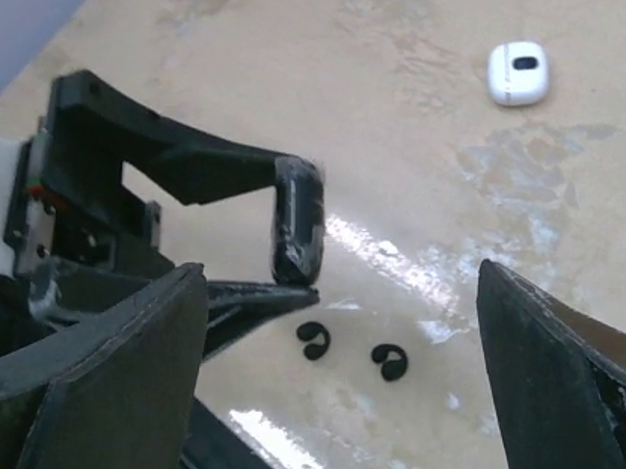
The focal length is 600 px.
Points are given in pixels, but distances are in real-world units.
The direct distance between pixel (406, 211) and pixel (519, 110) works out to 12 cm.
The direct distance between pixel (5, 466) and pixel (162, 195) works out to 48 cm.
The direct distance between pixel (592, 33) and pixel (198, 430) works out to 43 cm.
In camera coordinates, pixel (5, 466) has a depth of 6 cm.
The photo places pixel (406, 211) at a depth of 45 cm.
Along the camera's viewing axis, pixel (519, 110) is 45 cm out.
